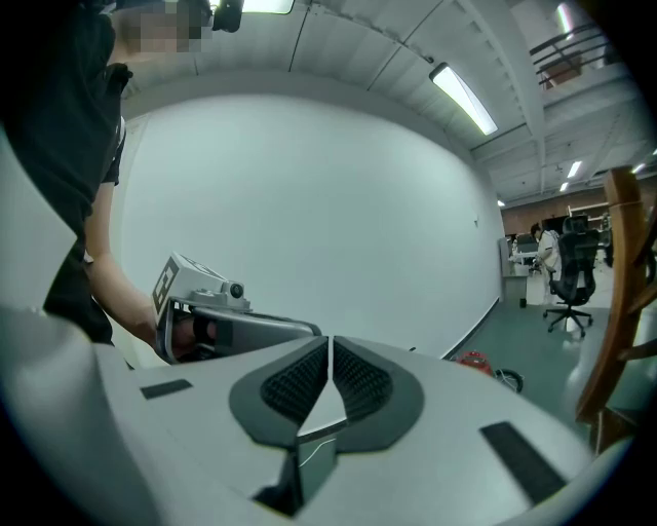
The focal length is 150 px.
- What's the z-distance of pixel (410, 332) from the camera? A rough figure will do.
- 91 centimeters
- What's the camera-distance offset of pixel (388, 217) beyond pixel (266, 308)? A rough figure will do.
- 26 centimeters
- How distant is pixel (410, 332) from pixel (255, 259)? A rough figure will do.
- 103 centimeters
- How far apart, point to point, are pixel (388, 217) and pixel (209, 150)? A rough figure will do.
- 106 centimeters
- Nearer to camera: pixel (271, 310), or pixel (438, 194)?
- pixel (271, 310)
